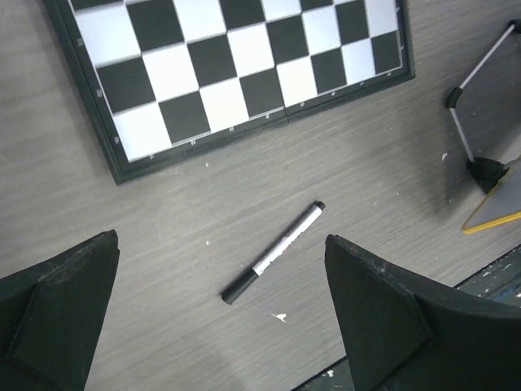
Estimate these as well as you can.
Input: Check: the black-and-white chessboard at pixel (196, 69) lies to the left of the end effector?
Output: yep
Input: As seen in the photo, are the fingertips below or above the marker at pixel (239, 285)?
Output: above
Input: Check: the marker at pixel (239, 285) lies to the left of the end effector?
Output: nope
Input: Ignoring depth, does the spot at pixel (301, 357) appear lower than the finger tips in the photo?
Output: yep
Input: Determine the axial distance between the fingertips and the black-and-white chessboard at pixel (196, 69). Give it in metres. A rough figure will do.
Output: 0.17
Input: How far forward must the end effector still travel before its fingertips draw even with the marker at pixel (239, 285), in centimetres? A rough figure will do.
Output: 7
